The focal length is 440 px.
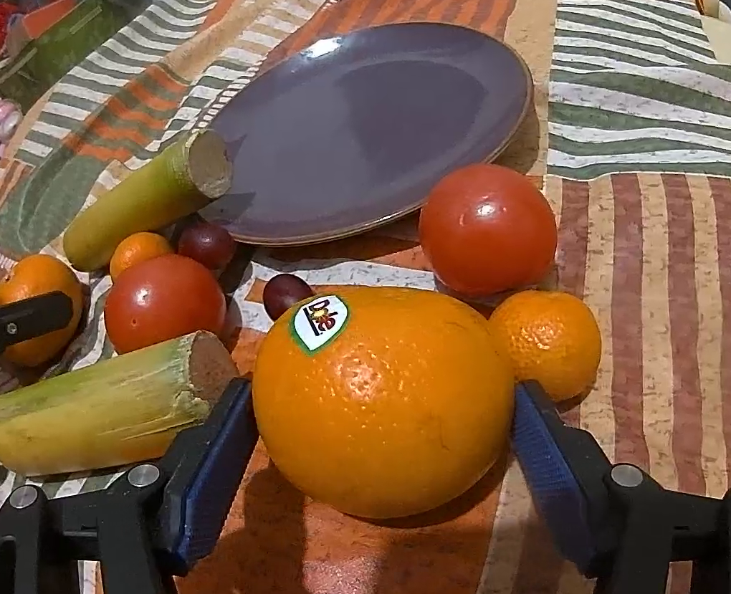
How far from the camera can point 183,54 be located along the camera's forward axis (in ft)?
1.139

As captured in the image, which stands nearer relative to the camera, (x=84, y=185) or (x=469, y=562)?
(x=469, y=562)

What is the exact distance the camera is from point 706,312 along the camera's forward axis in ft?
0.428

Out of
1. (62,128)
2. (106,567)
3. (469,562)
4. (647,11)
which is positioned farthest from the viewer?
(62,128)

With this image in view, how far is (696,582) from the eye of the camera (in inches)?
2.01

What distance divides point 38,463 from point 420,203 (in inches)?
6.80

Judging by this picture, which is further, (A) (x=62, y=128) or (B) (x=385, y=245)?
(A) (x=62, y=128)

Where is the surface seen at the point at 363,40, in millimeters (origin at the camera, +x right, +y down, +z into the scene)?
(-2, -172, 263)

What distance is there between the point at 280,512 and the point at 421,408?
6.2 centimetres

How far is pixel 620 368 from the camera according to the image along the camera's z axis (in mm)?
131

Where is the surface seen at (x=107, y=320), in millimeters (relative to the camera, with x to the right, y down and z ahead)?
(-102, 10, 154)

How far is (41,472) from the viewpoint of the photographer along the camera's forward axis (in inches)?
4.81

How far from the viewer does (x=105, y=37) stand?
1.192 metres

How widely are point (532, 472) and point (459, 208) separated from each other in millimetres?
84

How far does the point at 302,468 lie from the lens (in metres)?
0.089

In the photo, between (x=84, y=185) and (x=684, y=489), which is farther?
(x=84, y=185)

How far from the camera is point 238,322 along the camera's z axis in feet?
0.578

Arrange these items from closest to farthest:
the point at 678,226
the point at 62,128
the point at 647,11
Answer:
1. the point at 678,226
2. the point at 647,11
3. the point at 62,128

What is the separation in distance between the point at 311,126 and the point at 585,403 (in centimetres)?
20.4

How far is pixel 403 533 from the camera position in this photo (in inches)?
4.17

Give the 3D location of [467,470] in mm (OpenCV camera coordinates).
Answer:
(21, 37, 88)

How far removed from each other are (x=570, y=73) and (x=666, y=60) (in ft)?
0.290

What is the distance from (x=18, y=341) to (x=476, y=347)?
0.193 m
